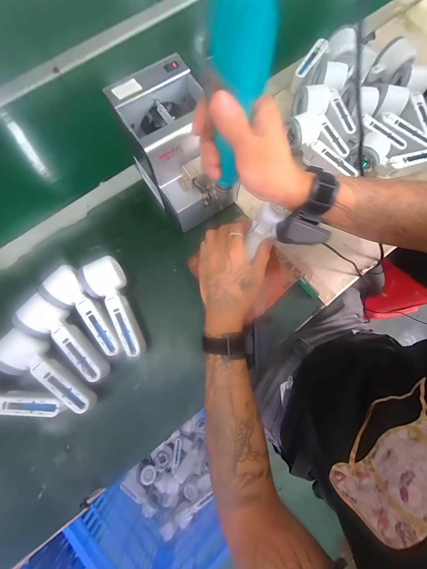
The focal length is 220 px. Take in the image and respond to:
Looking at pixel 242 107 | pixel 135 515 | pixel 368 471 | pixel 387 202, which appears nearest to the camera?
pixel 242 107

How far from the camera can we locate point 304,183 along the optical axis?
25.7 cm

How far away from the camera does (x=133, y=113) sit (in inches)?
12.27

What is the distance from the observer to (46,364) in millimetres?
326

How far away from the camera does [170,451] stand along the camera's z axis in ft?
2.681

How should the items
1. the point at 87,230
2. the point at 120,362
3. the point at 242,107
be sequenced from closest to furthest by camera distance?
the point at 242,107 → the point at 120,362 → the point at 87,230

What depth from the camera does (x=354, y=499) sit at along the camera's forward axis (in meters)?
0.211

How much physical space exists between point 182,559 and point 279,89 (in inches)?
48.98

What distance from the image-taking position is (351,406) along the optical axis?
1.219 feet

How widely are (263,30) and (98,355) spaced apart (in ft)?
1.361

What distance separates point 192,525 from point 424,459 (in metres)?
0.912

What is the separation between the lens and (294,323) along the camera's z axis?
381mm

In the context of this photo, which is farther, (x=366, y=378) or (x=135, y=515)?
(x=135, y=515)

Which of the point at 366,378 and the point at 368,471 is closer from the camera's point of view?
the point at 368,471

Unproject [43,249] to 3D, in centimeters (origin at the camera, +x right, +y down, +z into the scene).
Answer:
(-30.6, -6.4, 39.5)

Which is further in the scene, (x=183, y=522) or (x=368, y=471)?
(x=183, y=522)

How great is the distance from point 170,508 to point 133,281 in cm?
90.4

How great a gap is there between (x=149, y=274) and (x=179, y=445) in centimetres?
77.3

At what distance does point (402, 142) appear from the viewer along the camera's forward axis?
40.8cm

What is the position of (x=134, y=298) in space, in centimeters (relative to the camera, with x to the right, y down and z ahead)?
(-13.9, 2.4, 38.7)

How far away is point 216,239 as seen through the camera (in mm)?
318

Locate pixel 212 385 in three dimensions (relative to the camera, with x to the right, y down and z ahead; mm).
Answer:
(-1, 133, 287)

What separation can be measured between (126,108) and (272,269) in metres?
0.311
